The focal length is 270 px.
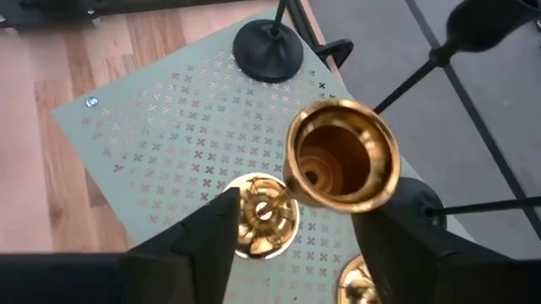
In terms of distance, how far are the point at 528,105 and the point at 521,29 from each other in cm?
66.1

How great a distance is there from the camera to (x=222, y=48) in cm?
26.3

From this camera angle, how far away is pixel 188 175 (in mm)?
222

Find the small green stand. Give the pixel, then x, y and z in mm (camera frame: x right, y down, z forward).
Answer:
(152, 127), at (-98, -21, 227)

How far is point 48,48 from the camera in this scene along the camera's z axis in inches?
15.37

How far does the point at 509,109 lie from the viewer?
1725 millimetres

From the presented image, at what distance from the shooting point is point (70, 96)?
0.38 meters

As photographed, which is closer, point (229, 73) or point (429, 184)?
point (229, 73)

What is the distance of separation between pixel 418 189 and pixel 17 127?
47.4 cm

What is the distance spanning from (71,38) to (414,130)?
5.190ft

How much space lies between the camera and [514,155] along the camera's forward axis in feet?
5.32

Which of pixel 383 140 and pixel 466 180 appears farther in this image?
pixel 466 180

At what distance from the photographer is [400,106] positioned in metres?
1.56

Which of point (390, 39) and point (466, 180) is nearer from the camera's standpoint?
point (466, 180)

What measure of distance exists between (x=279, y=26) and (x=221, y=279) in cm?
21.6

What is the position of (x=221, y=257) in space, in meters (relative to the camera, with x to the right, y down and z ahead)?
(-0.014, 0.031, 0.081)

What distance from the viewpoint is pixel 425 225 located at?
74mm

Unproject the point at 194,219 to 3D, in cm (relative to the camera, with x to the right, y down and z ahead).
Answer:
(-2.1, 1.9, 7.7)
